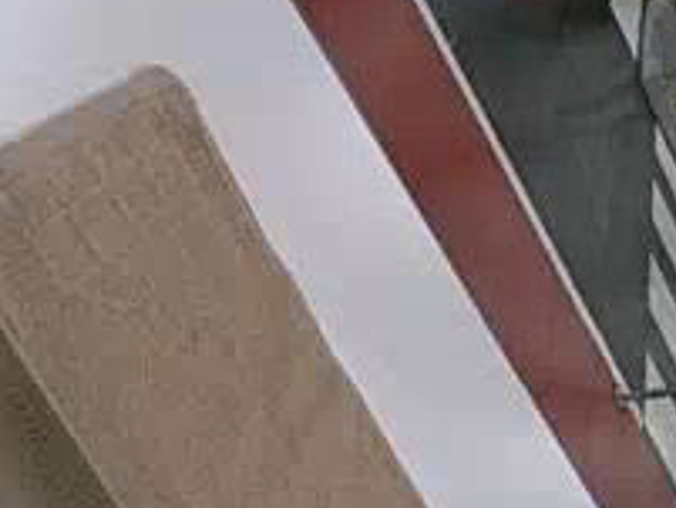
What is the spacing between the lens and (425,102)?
111.65 inches

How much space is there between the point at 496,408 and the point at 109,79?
0.441 m

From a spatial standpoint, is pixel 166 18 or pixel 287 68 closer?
pixel 166 18

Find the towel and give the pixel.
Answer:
(206, 351)

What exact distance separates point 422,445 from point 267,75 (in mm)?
284

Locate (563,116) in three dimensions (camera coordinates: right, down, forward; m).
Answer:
(1.208, -0.764, 4.321)

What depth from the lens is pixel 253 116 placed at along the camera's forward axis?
1.564 feet

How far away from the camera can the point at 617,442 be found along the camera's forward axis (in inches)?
139.83

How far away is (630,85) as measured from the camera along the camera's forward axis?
612.1 cm

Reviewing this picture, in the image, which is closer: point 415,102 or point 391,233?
point 391,233

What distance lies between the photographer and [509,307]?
2.954 m

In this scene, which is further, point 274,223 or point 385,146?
point 385,146

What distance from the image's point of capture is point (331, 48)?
235.4 centimetres

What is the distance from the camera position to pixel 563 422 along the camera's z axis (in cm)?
309.8

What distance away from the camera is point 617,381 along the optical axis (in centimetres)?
378.8

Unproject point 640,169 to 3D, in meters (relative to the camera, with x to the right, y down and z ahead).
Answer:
(2.026, -0.581, 5.472)

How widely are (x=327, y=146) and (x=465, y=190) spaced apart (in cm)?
243.1

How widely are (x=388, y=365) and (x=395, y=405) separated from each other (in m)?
0.028
